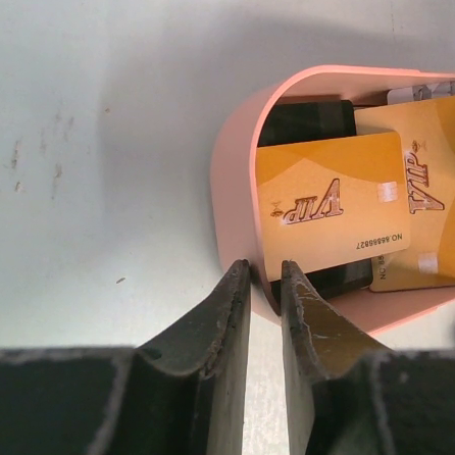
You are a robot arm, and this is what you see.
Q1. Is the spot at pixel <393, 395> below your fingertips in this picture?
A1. Yes.

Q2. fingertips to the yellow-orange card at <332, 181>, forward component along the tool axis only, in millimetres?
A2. The yellow-orange card at <332, 181> is 48 mm ahead.

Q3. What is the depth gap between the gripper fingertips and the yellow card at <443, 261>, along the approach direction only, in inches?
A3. Approximately 1.2 in.

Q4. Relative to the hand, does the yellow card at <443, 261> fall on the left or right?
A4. Easy: right.

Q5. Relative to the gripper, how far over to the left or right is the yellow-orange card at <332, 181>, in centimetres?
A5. 2.8 cm right or so.

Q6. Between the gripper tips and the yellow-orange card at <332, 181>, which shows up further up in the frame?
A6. The yellow-orange card at <332, 181> is further up in the frame.

